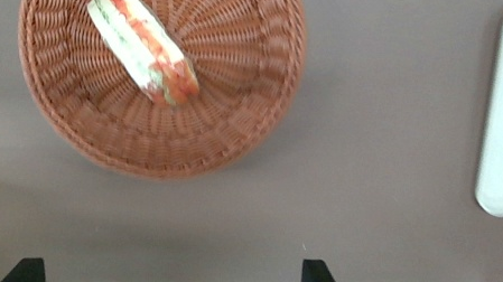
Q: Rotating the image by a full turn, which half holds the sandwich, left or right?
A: left
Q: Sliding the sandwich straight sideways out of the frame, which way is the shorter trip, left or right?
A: left
